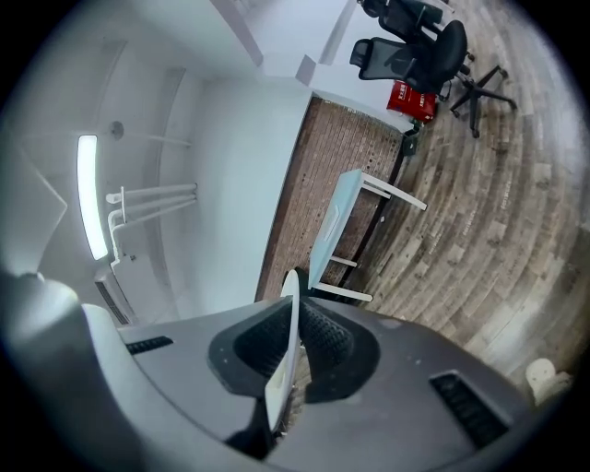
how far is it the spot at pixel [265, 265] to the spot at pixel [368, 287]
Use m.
1.71
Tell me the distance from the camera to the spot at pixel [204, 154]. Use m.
1.75
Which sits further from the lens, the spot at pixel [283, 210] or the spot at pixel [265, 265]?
spot at pixel [265, 265]
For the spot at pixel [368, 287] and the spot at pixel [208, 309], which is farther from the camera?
spot at pixel [208, 309]
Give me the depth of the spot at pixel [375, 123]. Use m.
1.48
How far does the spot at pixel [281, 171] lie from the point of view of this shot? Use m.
1.75
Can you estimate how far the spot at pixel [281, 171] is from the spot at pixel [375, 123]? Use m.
1.50
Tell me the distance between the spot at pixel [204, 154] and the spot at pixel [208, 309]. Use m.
3.56
